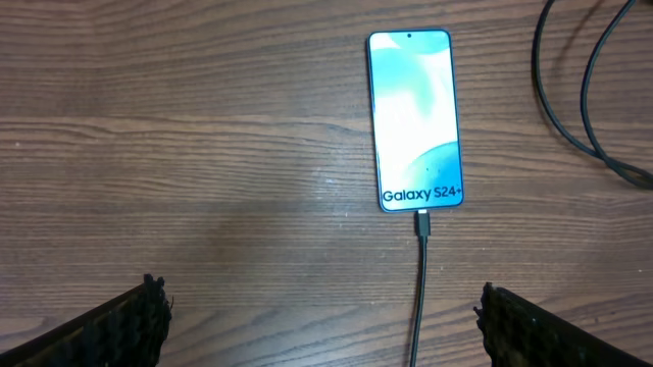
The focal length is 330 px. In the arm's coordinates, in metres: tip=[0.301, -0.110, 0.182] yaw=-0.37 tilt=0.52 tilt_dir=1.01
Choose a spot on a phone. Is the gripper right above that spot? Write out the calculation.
Phone: pixel (409, 54)
Spot straight below the gripper: (301, 235)
Offset right in the image ≈ 0.091 m
Offset up in the image ≈ 0.159 m
Image right, in the arm's axes = (cos(yaw), sin(yaw)) = (cos(-0.37), sin(-0.37)) = (0.932, -0.362)
Image up, in the arm's axes = (-sin(yaw), cos(yaw)) = (0.362, 0.932)
Move = offset right * image right + offset up * image up = 0.091 * (0.932, -0.362) + 0.159 * (0.362, 0.932) = (0.142, 0.115) m
Goal = tip + move = (0.301, -0.110) + (0.142, 0.115) = (0.443, 0.005) m
Length of the move = sqrt(0.142^2 + 0.115^2) = 0.183 m
Lined up (within 0.02 m)? 0.183 >= 0.02, so no
